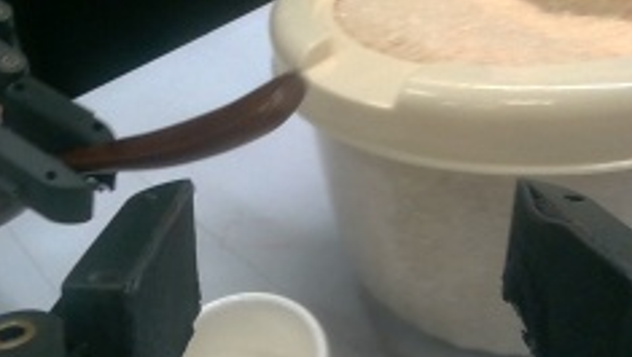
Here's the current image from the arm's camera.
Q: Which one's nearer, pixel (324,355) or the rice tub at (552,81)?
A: The rice tub at (552,81) is the nearer one.
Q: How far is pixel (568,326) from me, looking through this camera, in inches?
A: The depth is 3.3 in.
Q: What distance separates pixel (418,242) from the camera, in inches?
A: Estimated at 8.6 in.
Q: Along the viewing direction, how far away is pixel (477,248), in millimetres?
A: Roughly 206 mm from the viewpoint.
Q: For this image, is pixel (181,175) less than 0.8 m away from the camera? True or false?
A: True.
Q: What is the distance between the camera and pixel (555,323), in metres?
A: Maybe 0.087 m.
